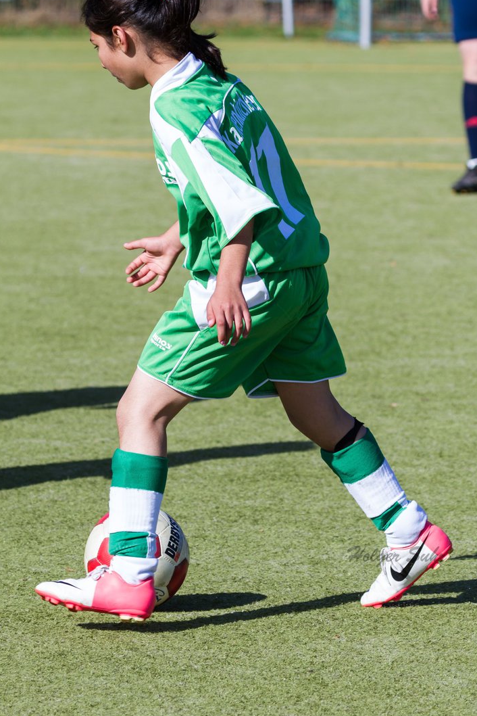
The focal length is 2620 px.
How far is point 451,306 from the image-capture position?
12259mm

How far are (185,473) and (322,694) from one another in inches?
111

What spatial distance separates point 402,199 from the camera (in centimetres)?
1728

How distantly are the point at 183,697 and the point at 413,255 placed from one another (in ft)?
29.9

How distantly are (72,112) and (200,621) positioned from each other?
19256mm

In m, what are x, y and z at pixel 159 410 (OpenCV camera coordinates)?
(-0.18, 0.12, 6.01)

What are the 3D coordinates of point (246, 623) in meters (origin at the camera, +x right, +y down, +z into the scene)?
(0.02, 0.62, 6.09)

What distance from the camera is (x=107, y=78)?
31.1m

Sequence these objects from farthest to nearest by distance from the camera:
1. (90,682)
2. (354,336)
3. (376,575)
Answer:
(354,336) > (376,575) > (90,682)

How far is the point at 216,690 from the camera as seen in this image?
5.39 metres

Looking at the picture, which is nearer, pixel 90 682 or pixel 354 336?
pixel 90 682

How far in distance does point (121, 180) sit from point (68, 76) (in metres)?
12.7

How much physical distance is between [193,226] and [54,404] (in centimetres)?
371

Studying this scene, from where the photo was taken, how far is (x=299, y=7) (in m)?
45.7

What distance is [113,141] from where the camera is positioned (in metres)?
22.0

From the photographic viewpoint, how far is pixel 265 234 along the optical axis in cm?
586

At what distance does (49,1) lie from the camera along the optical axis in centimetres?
4575

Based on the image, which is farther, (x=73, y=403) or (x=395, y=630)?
(x=73, y=403)

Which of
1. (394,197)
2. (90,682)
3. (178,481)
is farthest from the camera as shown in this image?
(394,197)

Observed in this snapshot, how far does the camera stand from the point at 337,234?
50.2 ft

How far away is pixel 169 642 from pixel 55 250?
870 centimetres

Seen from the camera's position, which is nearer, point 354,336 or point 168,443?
point 168,443

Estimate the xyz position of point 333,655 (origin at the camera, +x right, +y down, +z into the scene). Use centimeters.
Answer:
(21, 65, 576)
